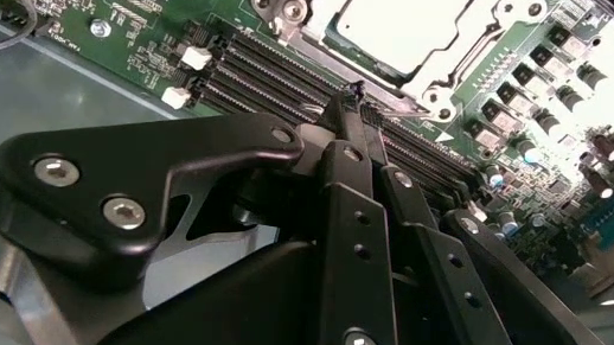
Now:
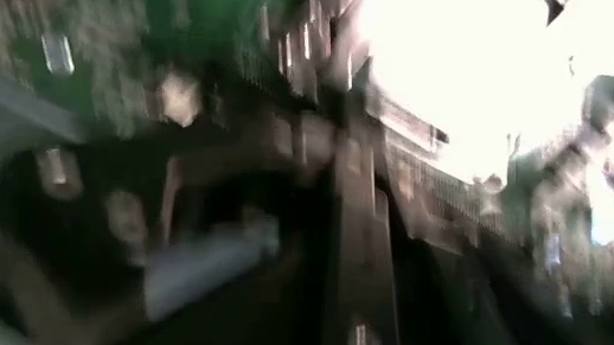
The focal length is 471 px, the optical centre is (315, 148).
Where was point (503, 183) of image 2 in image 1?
[452, 113]
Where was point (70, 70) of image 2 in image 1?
[108, 31]
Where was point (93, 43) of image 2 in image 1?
[124, 9]
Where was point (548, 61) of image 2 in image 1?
[474, 11]
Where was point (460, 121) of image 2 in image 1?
[411, 62]
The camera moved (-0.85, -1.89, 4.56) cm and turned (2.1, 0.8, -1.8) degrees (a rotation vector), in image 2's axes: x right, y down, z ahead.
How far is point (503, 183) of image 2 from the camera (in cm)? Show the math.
In image 1: (452, 113)
Lens distortion: small
Corrected for the turn = (452, 113) rotated by (-2.1, -0.8, 1.8) degrees = (445, 135)
Parallax in x = 445 − 503 = -58 px
Pixels from centre = 445 − 315 = 130 px
Depth = (focal length × move right − pixels from centre × move ahead) / parallax = (471 × (-0.85) − 130 × 4.56) / (-58) = (-400.35 − 592.8) / (-58) = -993.15 / (-58) = 17.1 cm
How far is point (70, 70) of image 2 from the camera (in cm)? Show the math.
In image 1: (108, 31)
Lens distortion: small
Corrected for the turn = (108, 31) rotated by (-2.1, -0.8, 1.8) degrees = (105, 42)
Parallax in x = 105 − 70 = 35 px
Pixels from centre = 105 − 315 = -210 px
Depth = (focal length × move right − pixels from centre × move ahead) / parallax = (471 × (-0.85) − (-210) × 4.56) / 35 = (-400.35 − (-957.6)) / 35 = 557.25 / 35 = 15.9 cm
